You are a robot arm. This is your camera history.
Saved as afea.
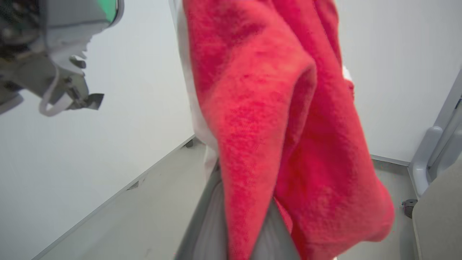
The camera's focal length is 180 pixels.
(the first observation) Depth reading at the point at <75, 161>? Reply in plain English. Along the camera's viewing axis, the point at <75, 161> is 51.8 cm out.
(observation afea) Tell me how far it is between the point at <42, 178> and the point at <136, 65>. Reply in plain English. The real-world distance between the point at <42, 178> and the point at <136, 65> is approximately 43.4 cm.
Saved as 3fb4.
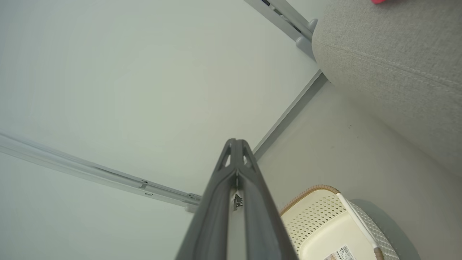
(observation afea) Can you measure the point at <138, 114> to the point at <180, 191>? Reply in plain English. The segment joining the point at <138, 114> and the point at <180, 191> has a length of 34.3 cm.
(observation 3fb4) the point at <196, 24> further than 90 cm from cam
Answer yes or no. No.
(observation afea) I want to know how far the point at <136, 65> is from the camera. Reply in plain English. Seen from the camera, the point at <136, 65> lies at a depth of 61.1 cm.
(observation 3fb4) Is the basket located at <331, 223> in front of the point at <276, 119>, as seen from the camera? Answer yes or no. Yes.
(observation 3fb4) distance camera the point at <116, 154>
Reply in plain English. The point at <116, 154> has a depth from the camera of 85.9 cm.
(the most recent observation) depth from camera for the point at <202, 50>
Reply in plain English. The point at <202, 50> lies at roughly 64.5 cm from the camera.
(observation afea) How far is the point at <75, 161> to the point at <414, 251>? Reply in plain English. The segment joining the point at <75, 161> and the point at <414, 251> has a length of 97.9 cm.
